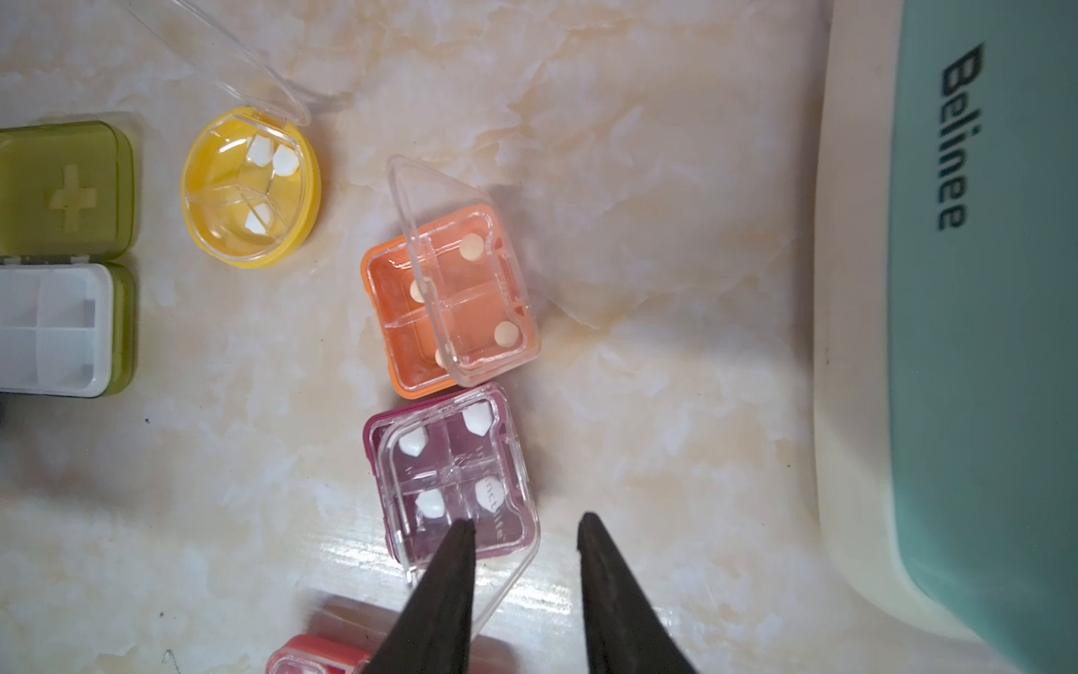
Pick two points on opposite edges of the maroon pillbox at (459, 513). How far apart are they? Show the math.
Physical span ≈ 6.8 cm
Edges: (386, 532), (532, 496)
Apparent span = sqrt((532 - 386)^2 + (532 - 496)^2) = 150 px
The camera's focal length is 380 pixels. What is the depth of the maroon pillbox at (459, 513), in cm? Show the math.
Depth = focal length * physical span / apparent span = 380 * 6.8 / 150 = 17.2 cm
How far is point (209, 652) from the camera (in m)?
0.205
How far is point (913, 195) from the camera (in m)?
0.116
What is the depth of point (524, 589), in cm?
18.0
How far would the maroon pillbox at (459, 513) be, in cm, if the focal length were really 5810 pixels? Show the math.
Depth = focal length * physical span / apparent span = 5810 * 6.8 / 150 = 263.4 cm
